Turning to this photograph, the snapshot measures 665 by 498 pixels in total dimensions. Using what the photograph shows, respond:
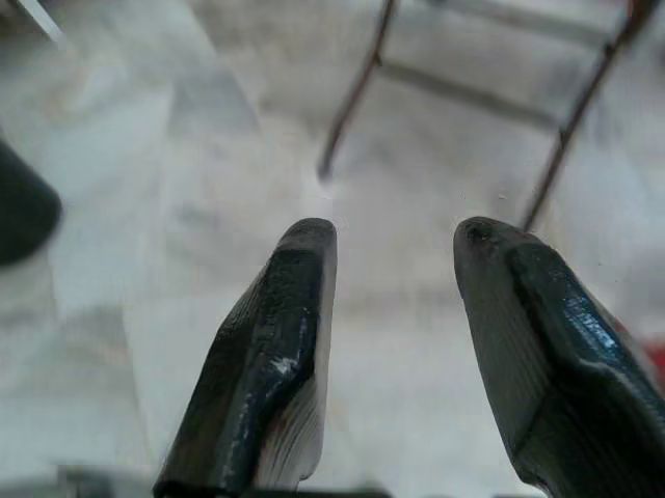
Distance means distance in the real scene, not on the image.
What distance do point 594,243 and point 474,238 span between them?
0.858 metres

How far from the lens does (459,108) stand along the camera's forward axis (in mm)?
889

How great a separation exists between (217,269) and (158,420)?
11.60 inches

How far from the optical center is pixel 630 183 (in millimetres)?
824

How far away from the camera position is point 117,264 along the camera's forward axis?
0.862m

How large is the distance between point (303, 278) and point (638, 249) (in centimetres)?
94.0

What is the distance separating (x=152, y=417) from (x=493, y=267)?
0.838 metres

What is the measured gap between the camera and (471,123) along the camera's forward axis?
2.861ft

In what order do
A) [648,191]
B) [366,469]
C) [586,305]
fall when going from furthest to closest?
[648,191]
[366,469]
[586,305]

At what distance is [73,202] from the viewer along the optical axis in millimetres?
930

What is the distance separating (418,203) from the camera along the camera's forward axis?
0.829m

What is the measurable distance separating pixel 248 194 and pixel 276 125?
0.175 metres

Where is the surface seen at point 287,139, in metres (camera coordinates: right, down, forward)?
(-0.095, -0.222, 0.912)

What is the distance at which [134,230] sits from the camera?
0.881 meters

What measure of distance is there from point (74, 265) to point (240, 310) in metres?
0.957

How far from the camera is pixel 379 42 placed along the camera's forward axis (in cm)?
95.9

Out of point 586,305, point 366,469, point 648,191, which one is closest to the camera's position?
point 586,305

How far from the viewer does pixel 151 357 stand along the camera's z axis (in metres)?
0.812

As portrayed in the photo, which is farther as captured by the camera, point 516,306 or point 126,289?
point 126,289

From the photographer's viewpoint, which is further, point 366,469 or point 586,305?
point 366,469

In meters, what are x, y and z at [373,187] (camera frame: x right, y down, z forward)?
(0.085, -0.111, 0.853)

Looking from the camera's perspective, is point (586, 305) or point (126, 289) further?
point (126, 289)

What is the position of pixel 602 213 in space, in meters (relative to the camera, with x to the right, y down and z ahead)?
(0.524, -0.056, 0.813)
